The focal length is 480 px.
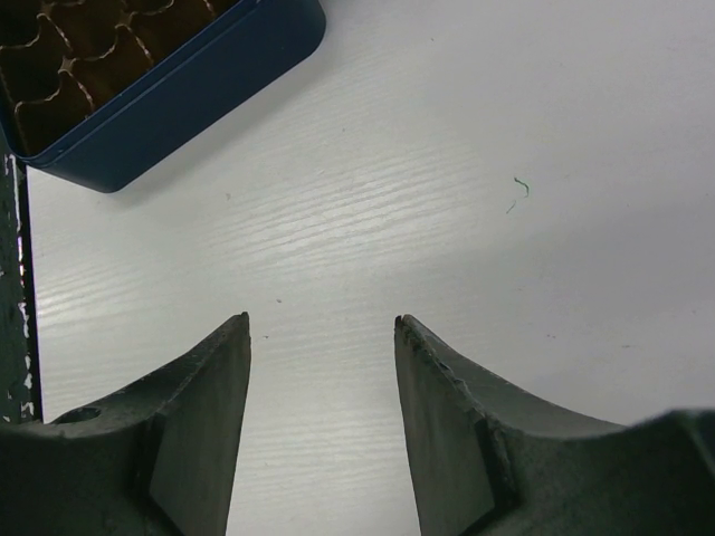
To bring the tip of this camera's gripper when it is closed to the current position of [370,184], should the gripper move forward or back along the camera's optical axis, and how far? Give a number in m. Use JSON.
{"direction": "forward", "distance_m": 0.108}

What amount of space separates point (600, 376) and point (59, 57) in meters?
0.340

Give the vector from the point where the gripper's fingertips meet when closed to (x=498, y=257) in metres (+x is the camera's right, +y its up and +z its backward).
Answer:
(0.079, 0.022, -0.088)

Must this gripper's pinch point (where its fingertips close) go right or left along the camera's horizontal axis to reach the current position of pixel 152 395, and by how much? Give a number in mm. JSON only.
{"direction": "left", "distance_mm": 24}

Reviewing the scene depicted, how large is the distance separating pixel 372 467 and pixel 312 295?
0.300 ft

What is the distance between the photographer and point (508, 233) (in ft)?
0.777

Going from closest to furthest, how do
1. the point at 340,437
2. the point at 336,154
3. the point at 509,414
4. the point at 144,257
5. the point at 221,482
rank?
the point at 509,414
the point at 221,482
the point at 340,437
the point at 336,154
the point at 144,257

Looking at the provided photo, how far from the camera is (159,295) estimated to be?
0.920 ft

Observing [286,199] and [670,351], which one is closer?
[670,351]

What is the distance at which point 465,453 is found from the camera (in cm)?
7.4

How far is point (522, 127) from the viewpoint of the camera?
24.2 cm

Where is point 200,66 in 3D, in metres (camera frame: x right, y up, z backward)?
(-0.079, 0.102, -0.239)

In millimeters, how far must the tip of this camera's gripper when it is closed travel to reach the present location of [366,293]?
103

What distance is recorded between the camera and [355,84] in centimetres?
26.7

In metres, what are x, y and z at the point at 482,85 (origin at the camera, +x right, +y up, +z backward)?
(0.063, 0.093, -0.249)

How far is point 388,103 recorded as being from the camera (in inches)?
10.26

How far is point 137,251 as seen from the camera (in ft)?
0.946

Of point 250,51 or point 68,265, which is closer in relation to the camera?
point 250,51

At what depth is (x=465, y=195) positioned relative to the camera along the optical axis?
0.801 feet

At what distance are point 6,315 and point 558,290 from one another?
0.338m

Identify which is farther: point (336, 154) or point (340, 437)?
point (336, 154)

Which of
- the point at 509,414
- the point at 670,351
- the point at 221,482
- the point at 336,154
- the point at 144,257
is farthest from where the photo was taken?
the point at 144,257

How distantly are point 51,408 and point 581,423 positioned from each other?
32.0 cm

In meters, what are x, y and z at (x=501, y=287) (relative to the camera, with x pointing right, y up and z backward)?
(0.068, -0.009, -0.235)

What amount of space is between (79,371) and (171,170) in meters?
0.137

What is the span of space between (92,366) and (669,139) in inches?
13.05

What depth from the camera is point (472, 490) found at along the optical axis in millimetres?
71
